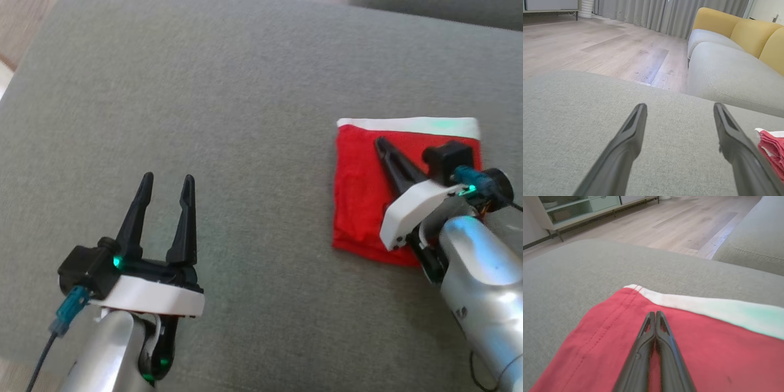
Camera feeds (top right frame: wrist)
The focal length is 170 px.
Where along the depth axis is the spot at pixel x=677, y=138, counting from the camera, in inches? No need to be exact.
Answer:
Roughly 10 in.
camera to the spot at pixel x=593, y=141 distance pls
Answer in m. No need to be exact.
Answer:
Roughly 0.24 m.
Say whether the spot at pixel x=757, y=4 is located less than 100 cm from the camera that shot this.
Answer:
No.
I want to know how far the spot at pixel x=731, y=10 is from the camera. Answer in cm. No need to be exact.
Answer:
Roughly 310 cm.
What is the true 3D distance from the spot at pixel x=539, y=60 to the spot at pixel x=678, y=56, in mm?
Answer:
Roughly 1454 mm.
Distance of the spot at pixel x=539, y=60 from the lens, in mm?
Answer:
Roughly 1292 mm.
